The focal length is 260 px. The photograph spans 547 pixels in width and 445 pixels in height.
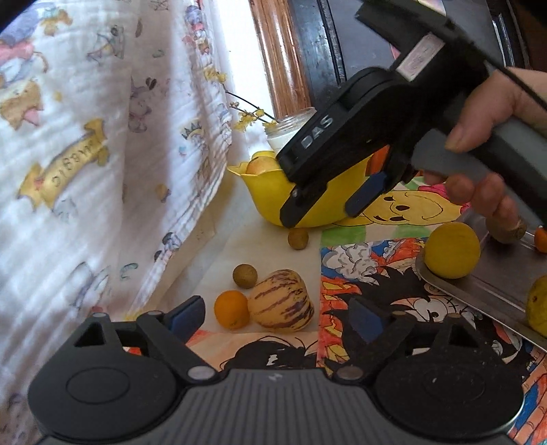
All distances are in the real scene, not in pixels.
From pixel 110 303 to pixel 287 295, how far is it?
0.126 m

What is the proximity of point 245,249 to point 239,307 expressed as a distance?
0.465 feet

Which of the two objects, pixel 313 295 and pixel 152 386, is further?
pixel 313 295

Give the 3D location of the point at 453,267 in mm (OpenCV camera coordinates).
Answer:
(164, 28, 190)

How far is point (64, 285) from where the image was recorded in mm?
94

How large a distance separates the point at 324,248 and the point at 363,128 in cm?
19.5

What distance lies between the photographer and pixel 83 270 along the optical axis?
10.9 cm

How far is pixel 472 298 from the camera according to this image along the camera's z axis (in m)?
0.167

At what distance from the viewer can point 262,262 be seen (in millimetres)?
309

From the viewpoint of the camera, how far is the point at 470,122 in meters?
0.088

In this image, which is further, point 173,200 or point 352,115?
point 173,200

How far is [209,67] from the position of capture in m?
0.286

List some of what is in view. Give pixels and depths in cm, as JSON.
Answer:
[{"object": "printed cloth", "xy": [85, 164], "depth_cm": 10.8}]

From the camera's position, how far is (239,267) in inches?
10.64

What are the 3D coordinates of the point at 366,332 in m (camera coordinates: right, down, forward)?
(0.045, 0.048, 0.115)

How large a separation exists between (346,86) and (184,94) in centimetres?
20.2

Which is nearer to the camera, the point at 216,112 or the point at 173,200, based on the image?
the point at 173,200

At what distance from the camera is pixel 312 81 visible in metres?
0.605
